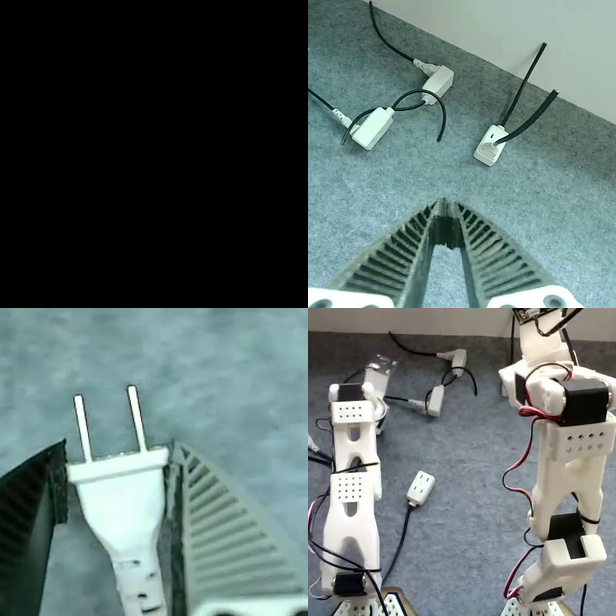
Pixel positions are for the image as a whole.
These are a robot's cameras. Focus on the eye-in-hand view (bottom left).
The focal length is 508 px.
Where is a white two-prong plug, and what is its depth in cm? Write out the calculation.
Location: (124, 507)
Opposite edges: (81, 507), (164, 508)
Apparent size = √((164 − 81)² + (508 − 507)²) = 83 px
Real size ≈ 1.8 cm
Depth = focal length × real size / apparent size = 508 × 1.8 / 83 = 11.0 cm
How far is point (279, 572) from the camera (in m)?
0.08
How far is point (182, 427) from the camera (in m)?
0.11
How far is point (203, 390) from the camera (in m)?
0.10
